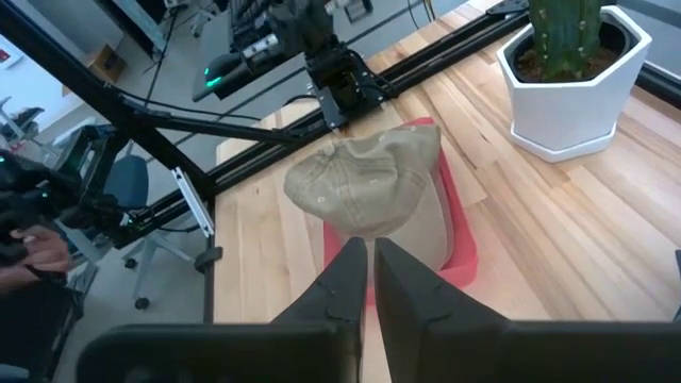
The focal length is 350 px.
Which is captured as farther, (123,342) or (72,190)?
(72,190)

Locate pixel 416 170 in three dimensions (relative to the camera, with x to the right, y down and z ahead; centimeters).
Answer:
(9.4, -2.8, 41.4)

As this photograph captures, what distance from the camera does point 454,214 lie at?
443mm

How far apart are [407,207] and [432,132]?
115 millimetres

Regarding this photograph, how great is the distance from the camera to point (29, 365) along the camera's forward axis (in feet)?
5.797

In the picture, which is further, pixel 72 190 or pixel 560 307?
pixel 72 190

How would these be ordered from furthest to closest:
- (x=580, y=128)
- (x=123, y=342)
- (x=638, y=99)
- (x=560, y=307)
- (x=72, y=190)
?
(x=72, y=190)
(x=638, y=99)
(x=580, y=128)
(x=560, y=307)
(x=123, y=342)

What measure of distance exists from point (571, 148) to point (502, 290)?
0.207 meters

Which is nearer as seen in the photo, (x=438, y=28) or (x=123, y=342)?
(x=123, y=342)

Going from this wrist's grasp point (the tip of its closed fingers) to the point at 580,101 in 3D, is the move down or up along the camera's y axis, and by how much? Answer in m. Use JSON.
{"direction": "up", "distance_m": 0.119}

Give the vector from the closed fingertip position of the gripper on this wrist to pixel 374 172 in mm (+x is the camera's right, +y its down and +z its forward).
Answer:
(31, -43, 296)

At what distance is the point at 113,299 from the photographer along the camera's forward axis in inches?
79.11

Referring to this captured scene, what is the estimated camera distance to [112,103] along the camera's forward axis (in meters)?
0.575

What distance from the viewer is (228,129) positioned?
2.206 ft

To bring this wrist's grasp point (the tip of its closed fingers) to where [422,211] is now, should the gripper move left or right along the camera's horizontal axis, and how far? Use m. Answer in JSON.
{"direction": "right", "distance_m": 0.094}

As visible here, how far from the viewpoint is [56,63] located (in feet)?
1.698

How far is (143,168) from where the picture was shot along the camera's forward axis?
1.811 meters

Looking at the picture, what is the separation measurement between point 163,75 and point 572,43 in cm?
463.7

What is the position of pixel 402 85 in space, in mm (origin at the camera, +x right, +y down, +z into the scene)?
(129, -216, 687)

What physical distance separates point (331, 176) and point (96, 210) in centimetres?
58.1

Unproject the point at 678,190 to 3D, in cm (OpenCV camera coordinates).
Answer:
(38.2, -0.3, 38.5)

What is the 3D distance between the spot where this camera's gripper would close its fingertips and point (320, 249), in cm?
45.0

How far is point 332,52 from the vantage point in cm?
59.8

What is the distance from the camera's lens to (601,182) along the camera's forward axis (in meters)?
0.426

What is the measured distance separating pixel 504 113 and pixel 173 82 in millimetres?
4034

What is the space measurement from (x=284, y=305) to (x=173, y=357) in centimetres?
51.2

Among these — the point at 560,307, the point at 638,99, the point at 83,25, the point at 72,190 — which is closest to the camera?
the point at 560,307
